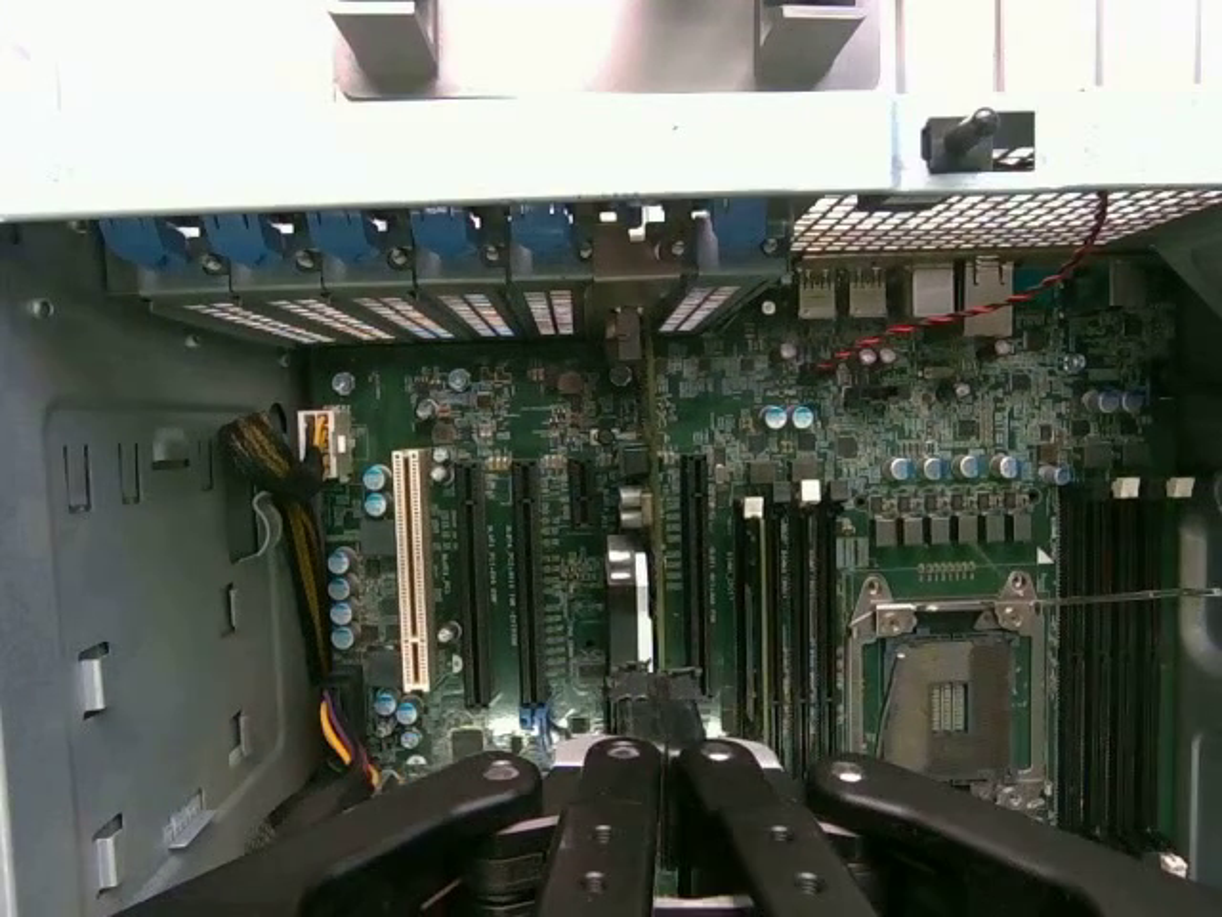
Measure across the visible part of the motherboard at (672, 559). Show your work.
Real size ≈ 31.5 cm
Endpoints: (329, 568), (1171, 546)
Size in the image = √((1171 - 329)² + (568 - 546)²) = 842 px
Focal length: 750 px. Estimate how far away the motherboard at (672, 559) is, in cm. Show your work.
Distance = focal length · real size / size in the image = 750 · 31.5 / 842 = 28.1 cm
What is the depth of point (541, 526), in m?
0.277
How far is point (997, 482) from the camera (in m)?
0.281
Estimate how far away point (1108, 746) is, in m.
0.287
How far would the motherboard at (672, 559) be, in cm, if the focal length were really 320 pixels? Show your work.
Distance = focal length · real size / size in the image = 320 · 31.5 / 842 = 12.0 cm
